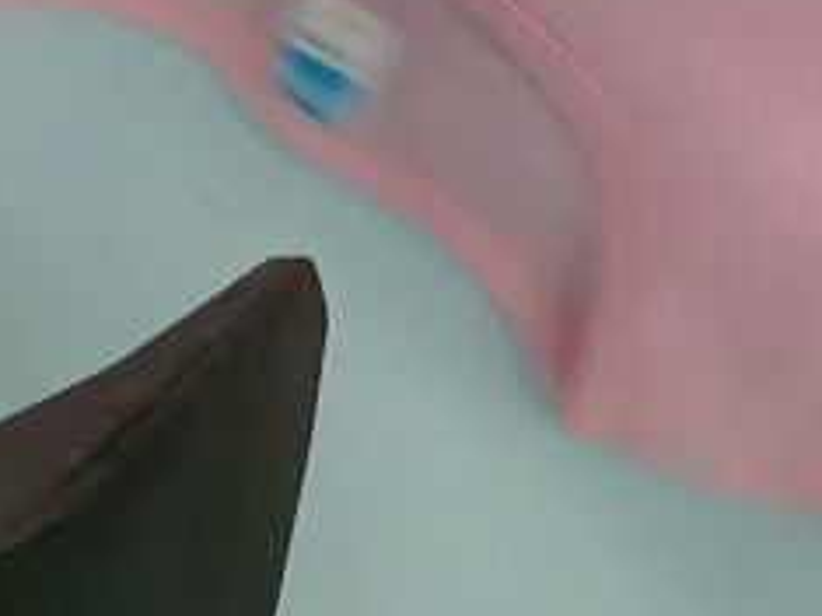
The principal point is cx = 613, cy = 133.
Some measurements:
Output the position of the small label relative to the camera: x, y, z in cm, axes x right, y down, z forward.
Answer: -6.6, -1.8, 31.8
